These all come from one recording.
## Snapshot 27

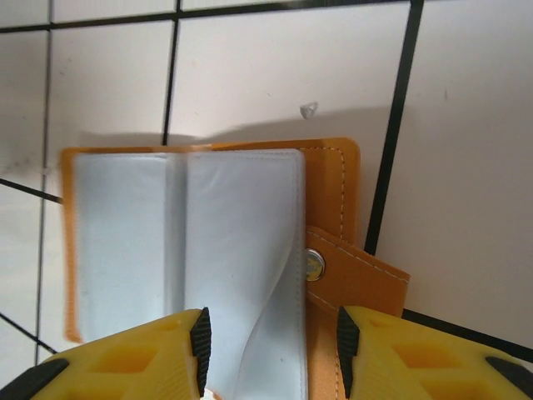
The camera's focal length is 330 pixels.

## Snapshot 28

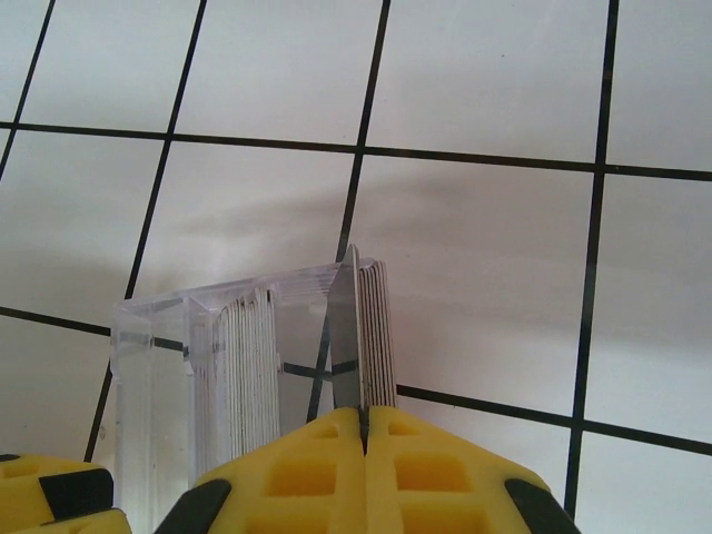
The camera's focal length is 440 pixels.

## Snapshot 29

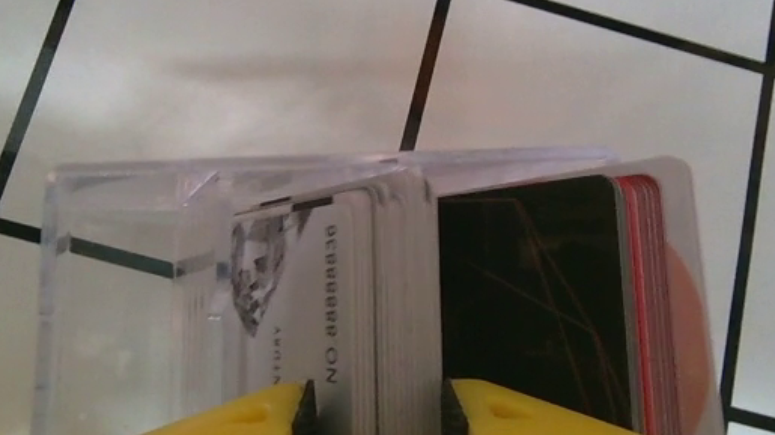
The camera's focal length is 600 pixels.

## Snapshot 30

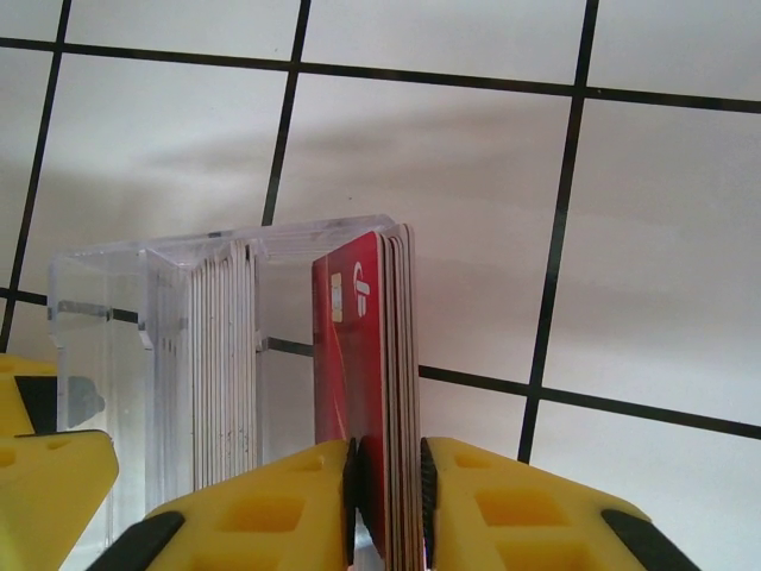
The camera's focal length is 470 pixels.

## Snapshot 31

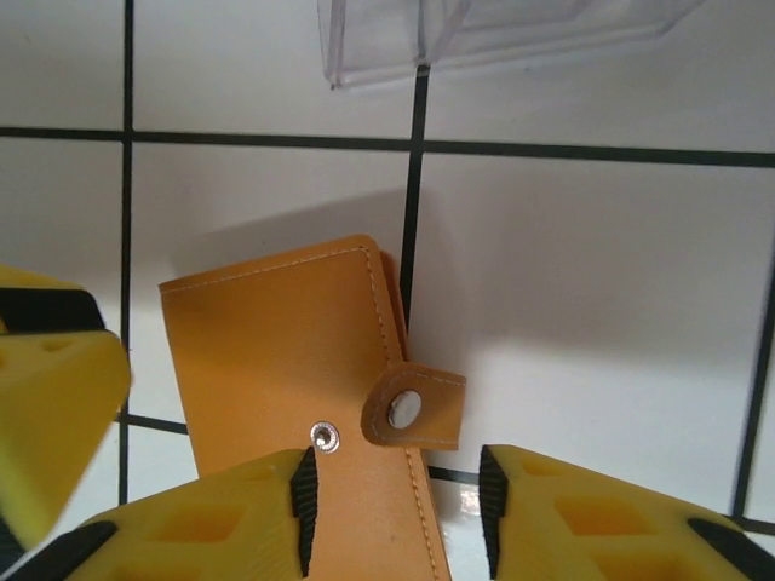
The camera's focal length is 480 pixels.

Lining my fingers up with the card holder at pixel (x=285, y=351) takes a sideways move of 0.031 m left.
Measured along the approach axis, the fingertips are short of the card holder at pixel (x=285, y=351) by 0.045 m.
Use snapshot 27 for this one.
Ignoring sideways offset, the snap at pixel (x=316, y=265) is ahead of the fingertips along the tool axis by 0.010 m.
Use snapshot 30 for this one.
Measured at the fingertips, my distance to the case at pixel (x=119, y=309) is 0.132 m.
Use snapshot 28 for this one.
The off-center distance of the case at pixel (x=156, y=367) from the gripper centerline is 0.093 m left.
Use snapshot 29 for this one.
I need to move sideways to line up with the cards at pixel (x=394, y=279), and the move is 0.002 m right.
